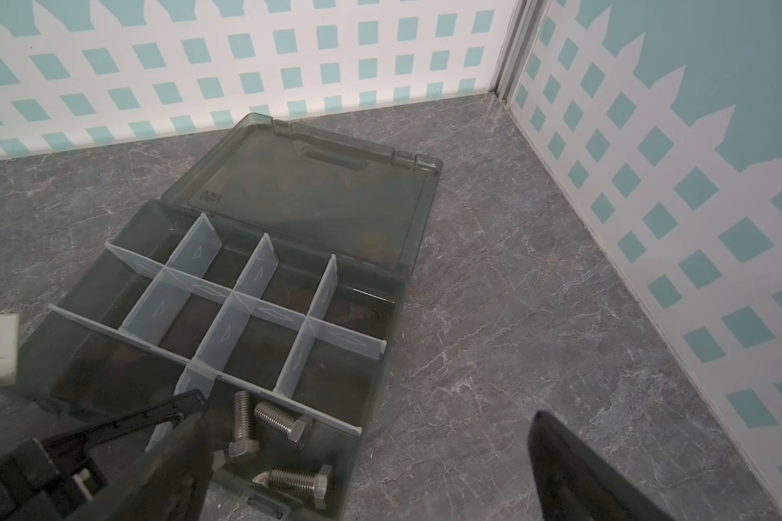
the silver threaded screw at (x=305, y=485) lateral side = left
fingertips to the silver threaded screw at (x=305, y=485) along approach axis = 90mm
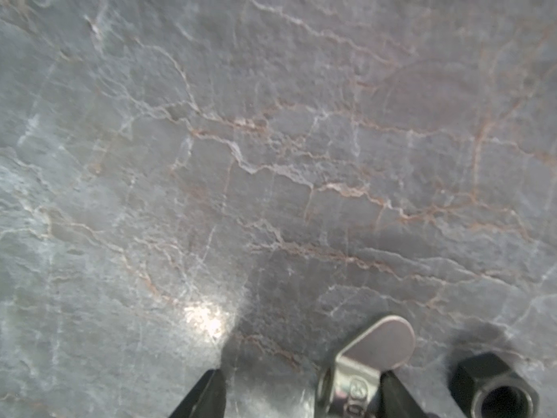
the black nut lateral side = right
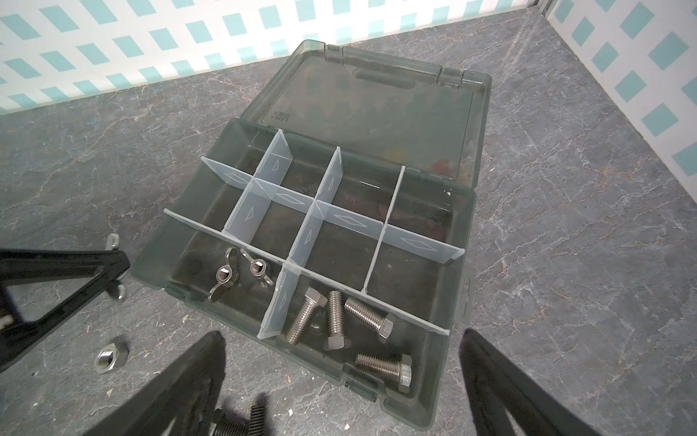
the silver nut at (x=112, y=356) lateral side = left
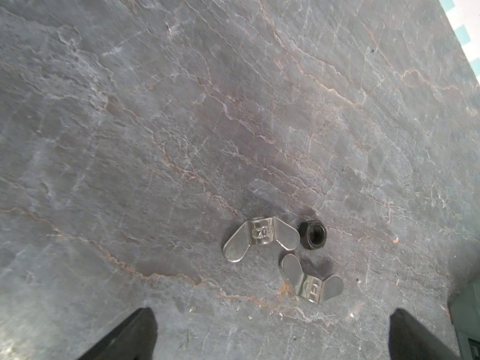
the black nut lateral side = right
